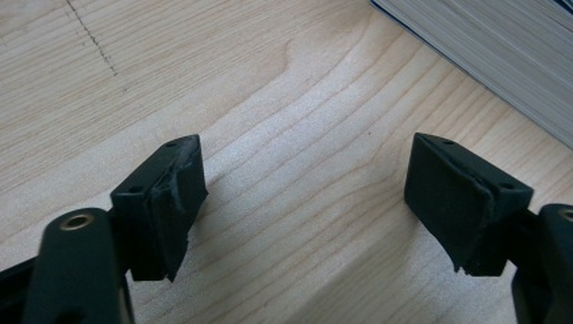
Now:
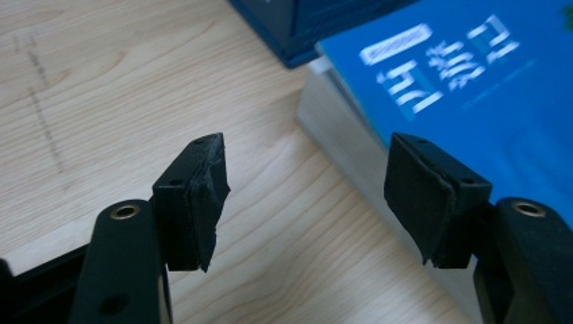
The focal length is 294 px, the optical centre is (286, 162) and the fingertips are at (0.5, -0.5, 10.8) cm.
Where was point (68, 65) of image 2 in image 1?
out of view
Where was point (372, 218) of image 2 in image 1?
[486, 92]
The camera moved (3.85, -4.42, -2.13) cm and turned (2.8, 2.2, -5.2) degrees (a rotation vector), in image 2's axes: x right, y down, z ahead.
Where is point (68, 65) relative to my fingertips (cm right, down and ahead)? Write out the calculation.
In image 1: out of view, so can't triangulate
Depth by eye ≈ 18.1 cm
Right of the camera ≈ -13.6 cm
Down from the camera ≈ -6.0 cm
Offset = (right, down, depth) - fingertips = (-13.6, -6.0, 18.1) - (0.5, -0.5, 10.8) = (-14.1, -5.5, 7.3) cm
Between the fingers? no
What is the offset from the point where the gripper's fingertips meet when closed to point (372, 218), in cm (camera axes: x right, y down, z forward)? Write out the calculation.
In image 1: (486, 92)
Lens distortion: small
With the camera's turn undone = (486, 92) rotated by (-2.8, -2.2, 5.2) degrees = (473, 126)
Shift in x = 473 - 372 = 101 px
Pixels from centre = 473 - 286 = 187 px
Depth = (focal length * move right - pixels from centre * move ahead) / shift = (294 * 3.85 - 187 * (-2.13)) / 101 = (1131.9 - (-398.31)) / 101 = 1530.21 / 101 = 15.2 cm
Right of the camera = (x - centre x) * depth / focal length = (372 - 286) * 15.2 / 294 = 4.4 cm
Down from the camera = (y - centre y) * depth / focal length = (218 - 162) * 15.2 / 294 = 2.9 cm
Offset = (right, down, depth) - fingertips = (4.4, 2.9, 15.2) - (0.5, -0.5, 10.8) = (3.9, 3.4, 4.4) cm
Between the fingers? no
